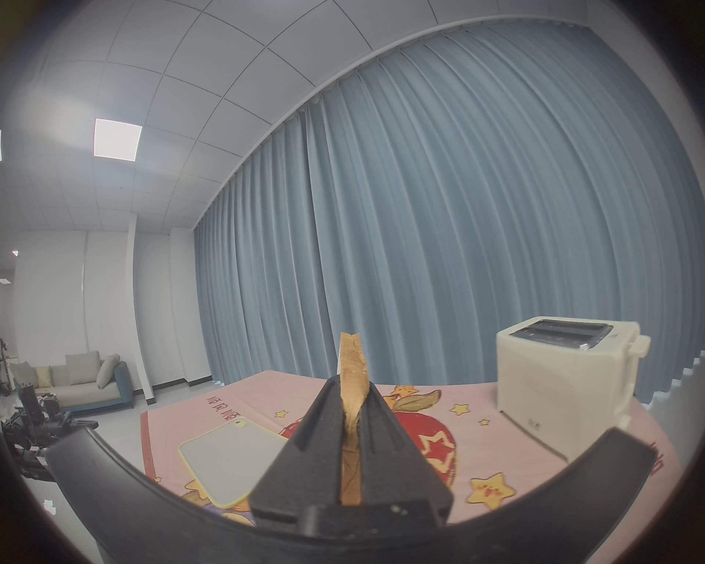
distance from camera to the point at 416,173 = 924 millimetres
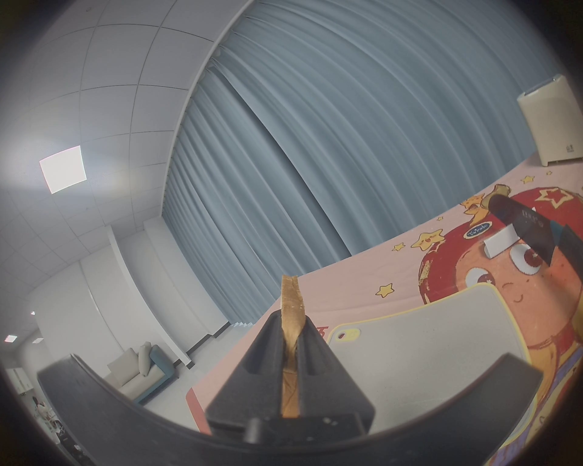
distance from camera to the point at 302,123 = 860 millimetres
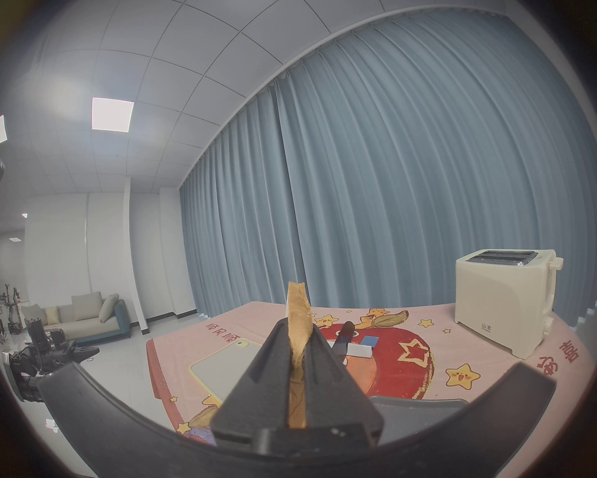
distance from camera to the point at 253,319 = 621 millimetres
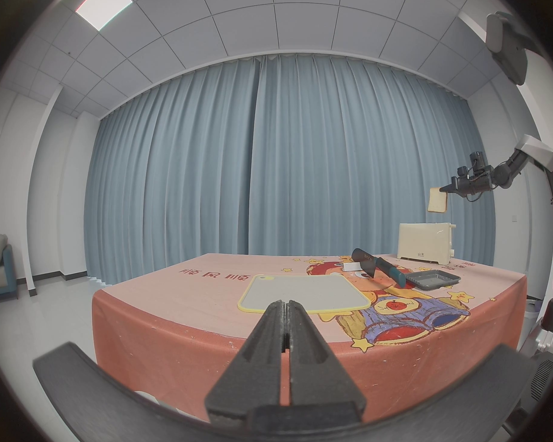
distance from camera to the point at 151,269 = 1352 millimetres
